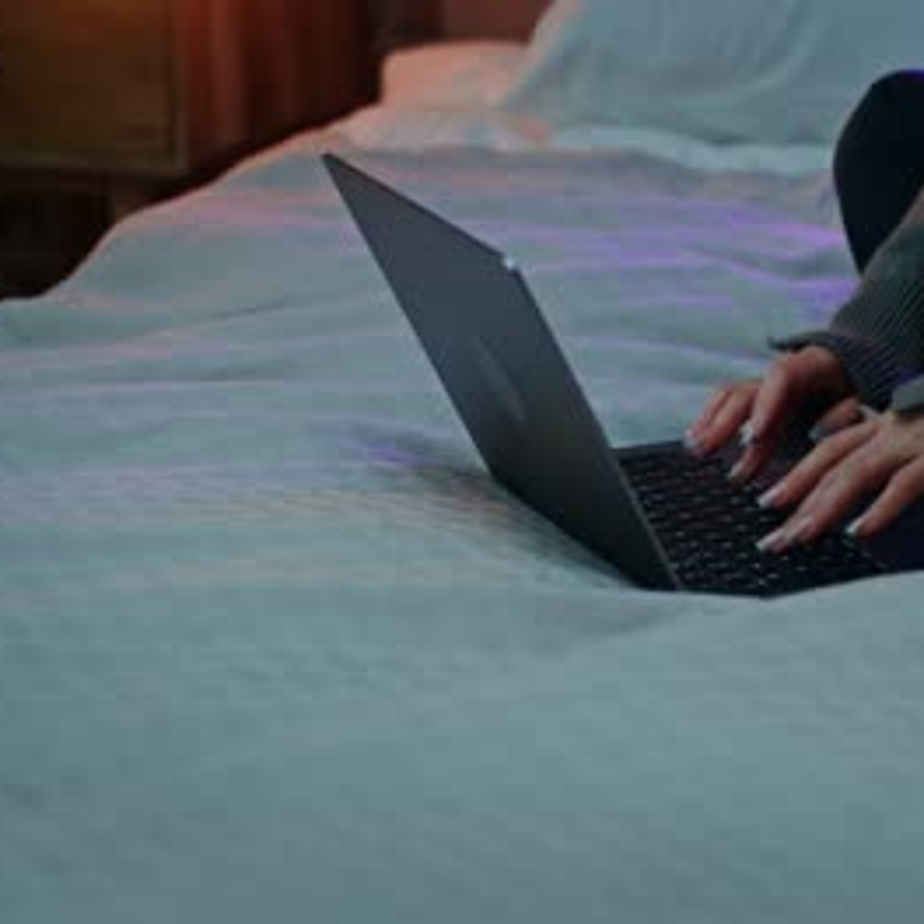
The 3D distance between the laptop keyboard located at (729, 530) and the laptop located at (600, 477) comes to 0.16 m.
